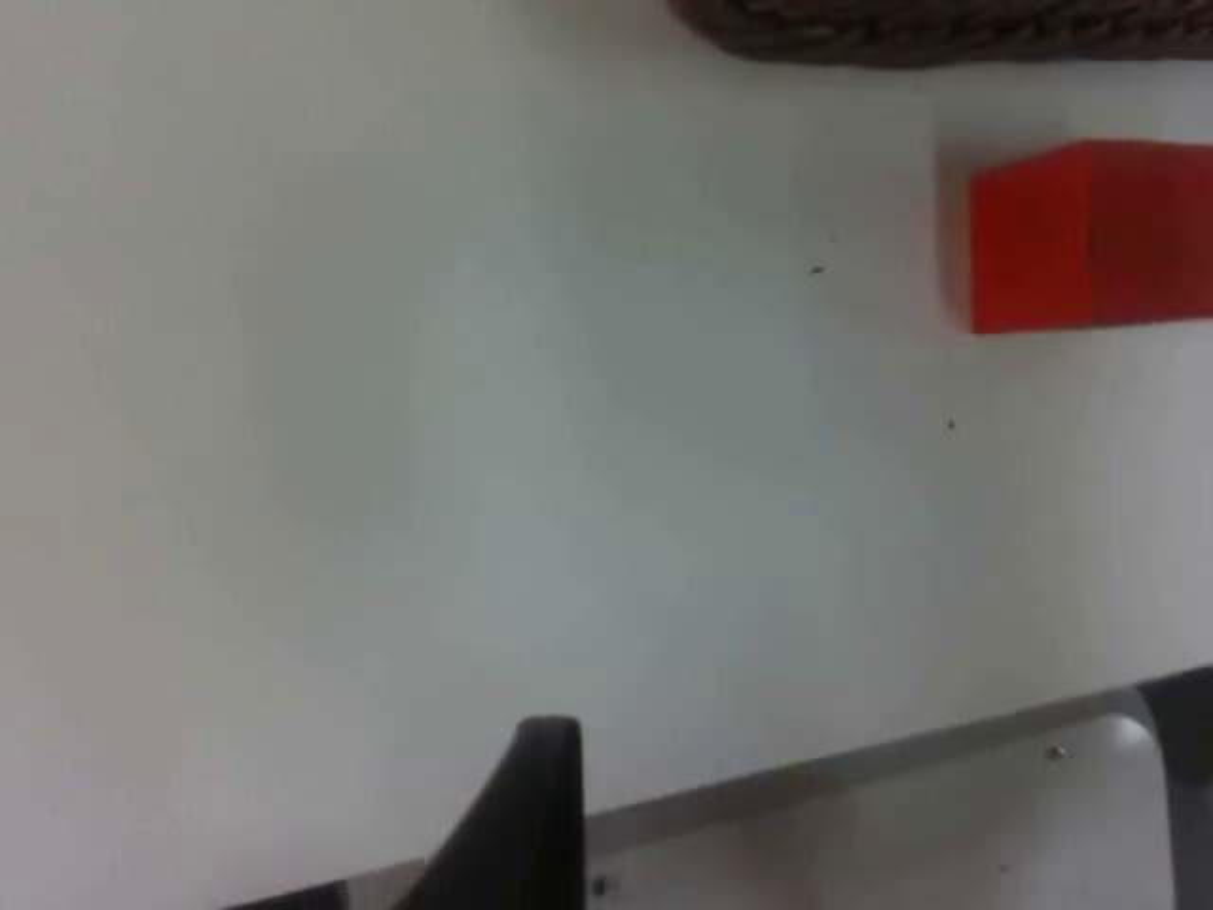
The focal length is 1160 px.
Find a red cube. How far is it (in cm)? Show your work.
Position in the image: (1090, 236)
Edges: (1089, 141), (1094, 325)
Apparent size = sqrt((1094 - 1089)**2 + (325 - 141)**2) = 184 px
Physical size ~ 5.0 cm
Distance from the camera = focal length * physical size / apparent size = 1160 * 5.0 / 184 = 31.5 cm
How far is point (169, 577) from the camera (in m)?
0.29
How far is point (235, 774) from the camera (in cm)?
29.3
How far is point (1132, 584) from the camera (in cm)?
38.6
